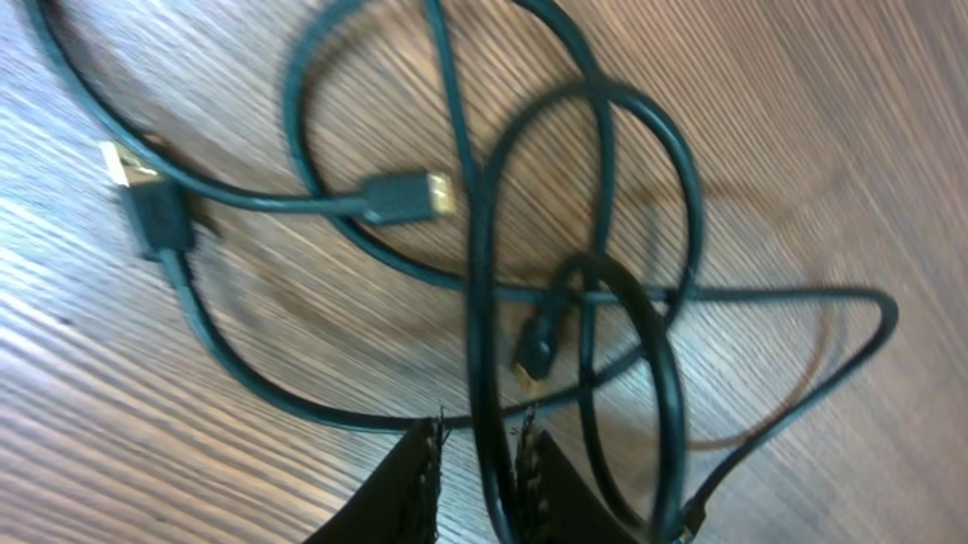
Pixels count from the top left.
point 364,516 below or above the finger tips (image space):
Below.
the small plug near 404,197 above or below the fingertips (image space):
Above.
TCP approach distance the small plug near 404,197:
7 centimetres.
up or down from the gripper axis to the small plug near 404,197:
Up.
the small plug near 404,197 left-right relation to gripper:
Left.
